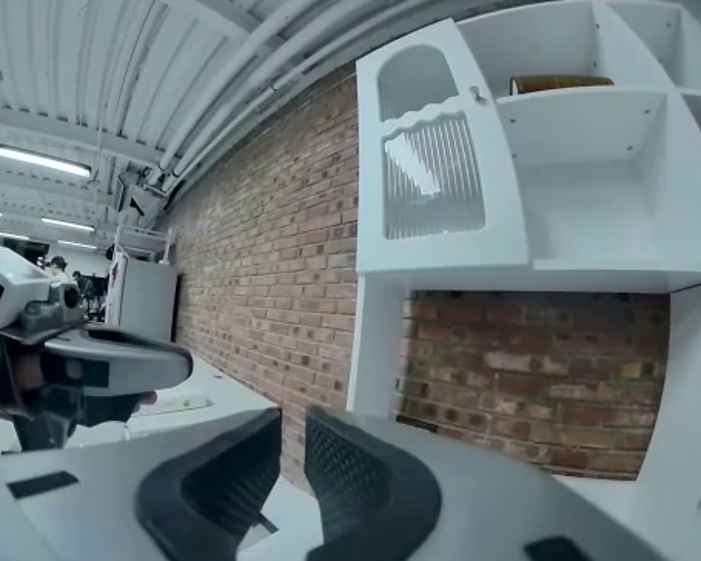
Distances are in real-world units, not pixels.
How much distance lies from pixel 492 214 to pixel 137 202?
3531 mm

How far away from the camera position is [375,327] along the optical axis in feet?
1.70

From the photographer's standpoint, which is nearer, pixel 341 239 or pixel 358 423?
pixel 358 423

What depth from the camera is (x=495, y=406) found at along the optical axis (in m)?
0.55

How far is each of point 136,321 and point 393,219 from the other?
84.61 inches

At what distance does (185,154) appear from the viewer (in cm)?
162.2

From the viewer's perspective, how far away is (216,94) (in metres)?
1.12

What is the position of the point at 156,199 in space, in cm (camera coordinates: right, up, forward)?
(-249.4, 114.9, 233.5)

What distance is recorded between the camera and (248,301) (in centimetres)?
117.6

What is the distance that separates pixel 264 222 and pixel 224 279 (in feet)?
1.62

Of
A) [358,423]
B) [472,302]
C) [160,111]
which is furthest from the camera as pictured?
[160,111]

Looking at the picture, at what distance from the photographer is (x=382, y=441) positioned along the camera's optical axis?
0.247 feet

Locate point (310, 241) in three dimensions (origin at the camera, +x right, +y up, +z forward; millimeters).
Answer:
(-170, 172, 995)

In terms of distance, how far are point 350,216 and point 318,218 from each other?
168 millimetres

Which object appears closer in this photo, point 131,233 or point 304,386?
point 304,386

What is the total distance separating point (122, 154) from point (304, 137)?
2.27m

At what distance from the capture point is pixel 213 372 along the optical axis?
3.905 feet

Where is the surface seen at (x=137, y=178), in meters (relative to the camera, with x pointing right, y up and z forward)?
(-2.665, 1.433, 2.120)

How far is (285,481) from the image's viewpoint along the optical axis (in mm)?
833

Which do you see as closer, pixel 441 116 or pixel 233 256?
pixel 441 116

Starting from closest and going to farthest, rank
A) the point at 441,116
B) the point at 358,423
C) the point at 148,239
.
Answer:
the point at 358,423 → the point at 441,116 → the point at 148,239

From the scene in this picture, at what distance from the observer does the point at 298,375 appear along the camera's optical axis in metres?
0.91

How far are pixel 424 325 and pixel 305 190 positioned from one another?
2.604ft
